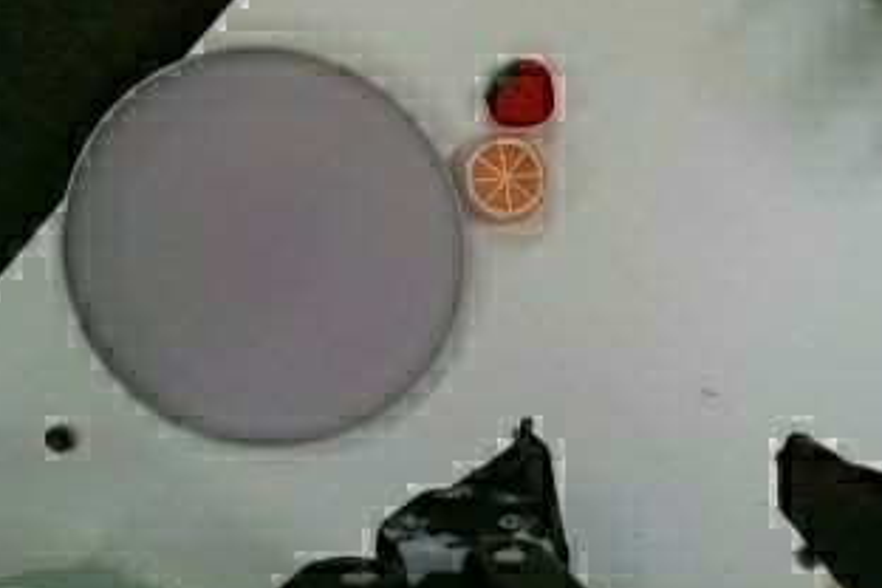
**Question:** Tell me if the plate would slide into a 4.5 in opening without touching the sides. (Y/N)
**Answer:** N

